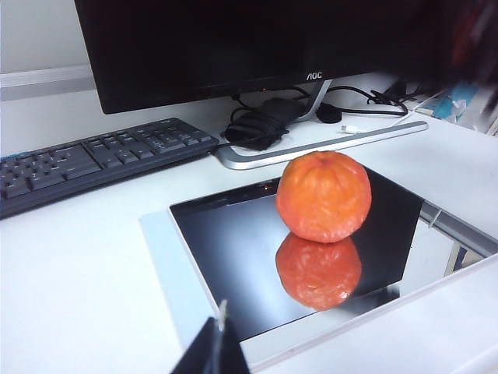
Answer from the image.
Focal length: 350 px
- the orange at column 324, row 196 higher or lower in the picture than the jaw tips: higher
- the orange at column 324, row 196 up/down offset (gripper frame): down 5cm
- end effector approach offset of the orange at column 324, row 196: 16cm
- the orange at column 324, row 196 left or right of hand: right
